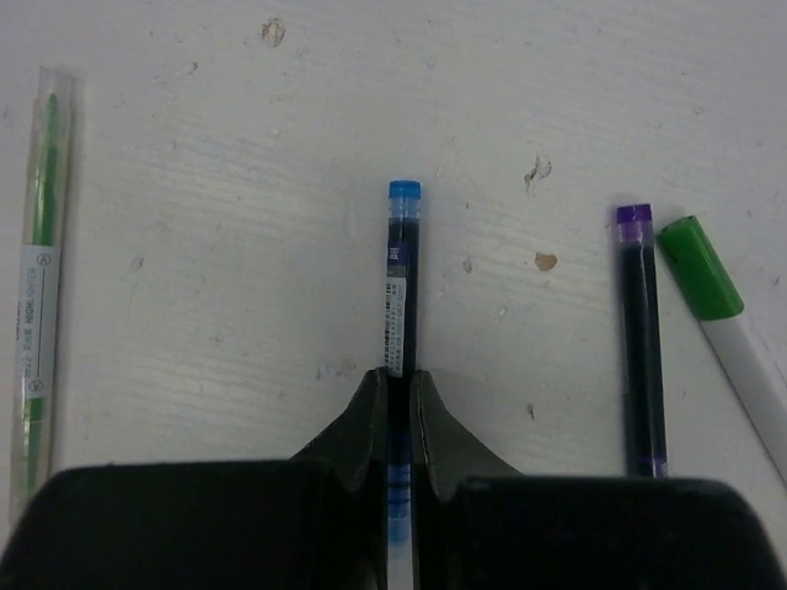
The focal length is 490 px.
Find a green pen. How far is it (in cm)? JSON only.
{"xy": [47, 165], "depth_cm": 14.9}
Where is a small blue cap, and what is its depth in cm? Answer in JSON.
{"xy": [402, 189], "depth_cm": 14.0}
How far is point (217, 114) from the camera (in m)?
0.15
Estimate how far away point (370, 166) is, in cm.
14.6
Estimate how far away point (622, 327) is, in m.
0.15
